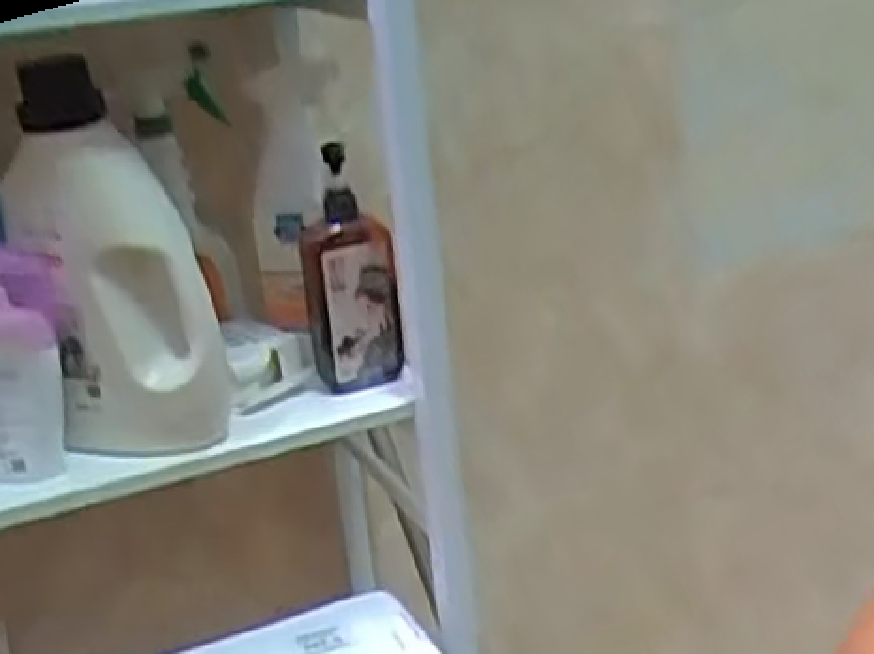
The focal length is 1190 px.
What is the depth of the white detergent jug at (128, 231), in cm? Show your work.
Endpoints: (48, 57), (162, 456)
Physical span ≈ 29.5 cm
Apparent span = √((162 − 48)² + (456 − 57)²) = 415 px
Depth = focal length × physical span ÷ apparent span = 1190 × 29.5 ÷ 415 = 84.6 cm
